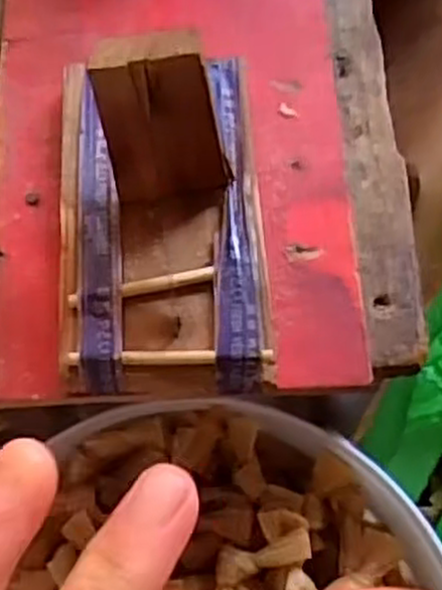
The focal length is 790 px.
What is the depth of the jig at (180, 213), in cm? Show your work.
Endpoints: (166, 32), (166, 397)
True size ≈ 14.8 cm
Size in the image = 397 - 32 = 365 px
Distance = focal length × true size / size in the image = 790 × 14.8 / 365 = 32.0 cm
